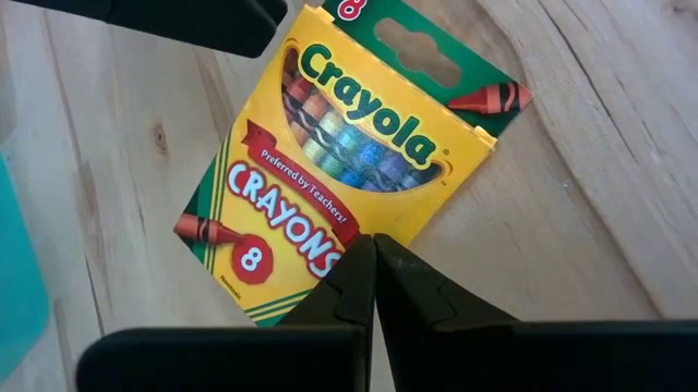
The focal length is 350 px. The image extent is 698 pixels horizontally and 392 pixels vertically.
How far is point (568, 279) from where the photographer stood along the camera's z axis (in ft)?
0.30

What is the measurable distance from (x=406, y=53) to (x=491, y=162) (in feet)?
0.14

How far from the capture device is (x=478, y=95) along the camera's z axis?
0.10 m

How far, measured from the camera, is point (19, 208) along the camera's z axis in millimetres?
221

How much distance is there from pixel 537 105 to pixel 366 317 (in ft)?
0.25

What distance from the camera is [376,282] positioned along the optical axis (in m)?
0.09

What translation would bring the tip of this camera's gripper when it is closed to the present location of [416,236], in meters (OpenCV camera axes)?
(0.011, -0.005, 0.000)

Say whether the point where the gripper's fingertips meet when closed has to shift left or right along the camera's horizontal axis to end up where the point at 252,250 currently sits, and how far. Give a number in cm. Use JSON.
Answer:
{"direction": "left", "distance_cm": 4.3}

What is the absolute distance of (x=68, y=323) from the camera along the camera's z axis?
0.19 m

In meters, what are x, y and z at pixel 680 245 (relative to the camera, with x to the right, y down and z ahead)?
(0.078, 0.012, 0.083)

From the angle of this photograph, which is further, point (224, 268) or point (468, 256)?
point (224, 268)

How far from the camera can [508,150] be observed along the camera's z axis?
0.326ft

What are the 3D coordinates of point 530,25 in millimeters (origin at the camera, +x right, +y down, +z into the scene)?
(51, -47, 98)

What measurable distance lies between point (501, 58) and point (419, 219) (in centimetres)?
5.2

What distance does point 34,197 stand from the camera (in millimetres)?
213

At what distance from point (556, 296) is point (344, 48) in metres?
0.09

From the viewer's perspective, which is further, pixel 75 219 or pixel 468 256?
pixel 75 219

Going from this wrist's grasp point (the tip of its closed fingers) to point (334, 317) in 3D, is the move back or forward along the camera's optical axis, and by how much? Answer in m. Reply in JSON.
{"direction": "back", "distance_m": 0.049}

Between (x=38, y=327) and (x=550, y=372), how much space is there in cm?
27.2

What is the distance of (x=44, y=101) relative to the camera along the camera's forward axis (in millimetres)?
211

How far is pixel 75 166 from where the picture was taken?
7.64 inches

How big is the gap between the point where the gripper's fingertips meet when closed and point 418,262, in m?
0.03

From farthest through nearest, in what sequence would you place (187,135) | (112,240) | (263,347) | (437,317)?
(112,240) → (187,135) → (437,317) → (263,347)

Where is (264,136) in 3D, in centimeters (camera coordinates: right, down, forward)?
(-2.8, -1.9, 12.1)

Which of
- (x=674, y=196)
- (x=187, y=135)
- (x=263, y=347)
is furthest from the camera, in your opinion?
(x=187, y=135)
